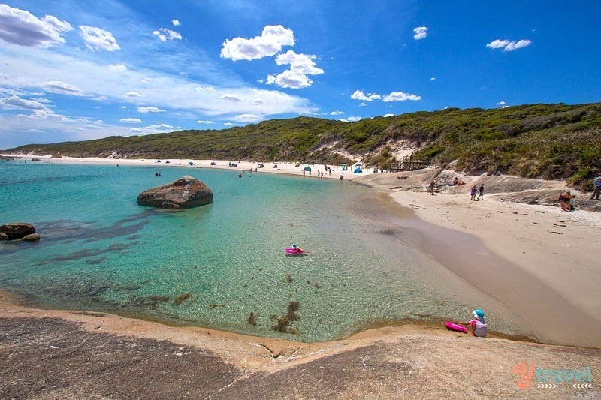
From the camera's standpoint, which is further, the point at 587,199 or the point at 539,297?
the point at 587,199

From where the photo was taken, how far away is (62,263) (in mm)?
11227

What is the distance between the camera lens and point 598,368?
14.3 feet

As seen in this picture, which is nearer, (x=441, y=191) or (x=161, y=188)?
(x=161, y=188)

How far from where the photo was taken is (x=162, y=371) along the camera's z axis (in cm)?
466

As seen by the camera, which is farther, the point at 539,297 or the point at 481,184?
the point at 481,184

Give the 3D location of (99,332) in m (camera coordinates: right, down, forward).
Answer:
(-4.60, 3.03, 6.21)

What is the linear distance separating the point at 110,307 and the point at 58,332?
91.8 inches

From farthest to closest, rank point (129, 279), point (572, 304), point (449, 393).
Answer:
point (129, 279), point (572, 304), point (449, 393)

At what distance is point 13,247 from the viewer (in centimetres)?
1291

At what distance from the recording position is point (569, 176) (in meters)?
22.2

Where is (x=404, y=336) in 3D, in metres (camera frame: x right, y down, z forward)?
(2.47, 3.24, 6.42)

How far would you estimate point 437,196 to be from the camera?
95.2 ft

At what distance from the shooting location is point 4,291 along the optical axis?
887 centimetres

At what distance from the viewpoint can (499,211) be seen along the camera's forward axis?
19.8m

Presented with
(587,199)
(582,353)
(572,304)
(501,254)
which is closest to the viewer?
(582,353)

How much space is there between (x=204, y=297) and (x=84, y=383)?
4849 mm

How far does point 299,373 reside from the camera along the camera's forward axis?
14.8 feet

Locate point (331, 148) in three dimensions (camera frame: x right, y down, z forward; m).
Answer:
(9.18, -15.26, 79.75)

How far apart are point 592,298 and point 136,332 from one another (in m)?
13.0

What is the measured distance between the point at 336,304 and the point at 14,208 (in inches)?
1087

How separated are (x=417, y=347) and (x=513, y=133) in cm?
5154

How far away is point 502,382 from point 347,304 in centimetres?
504
